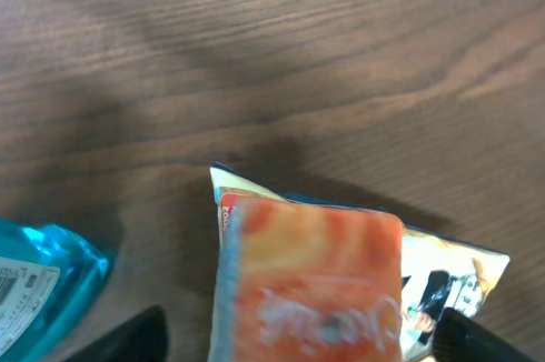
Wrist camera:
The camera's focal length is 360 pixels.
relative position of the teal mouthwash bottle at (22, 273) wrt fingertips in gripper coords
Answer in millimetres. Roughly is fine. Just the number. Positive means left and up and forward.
[83, 4, 17]
